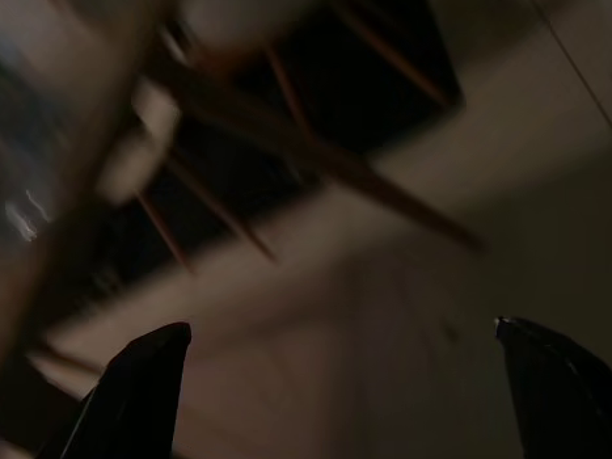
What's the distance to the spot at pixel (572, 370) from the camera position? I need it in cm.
Roughly 8.4 centimeters.
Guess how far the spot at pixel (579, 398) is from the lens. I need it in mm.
The depth is 81 millimeters.
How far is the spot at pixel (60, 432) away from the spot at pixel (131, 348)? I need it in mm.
Just about 20 millimeters.
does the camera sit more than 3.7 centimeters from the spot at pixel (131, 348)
Yes
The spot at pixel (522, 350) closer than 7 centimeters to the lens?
No
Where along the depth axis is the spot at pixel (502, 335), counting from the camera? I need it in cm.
About 11.0 centimeters from the camera.
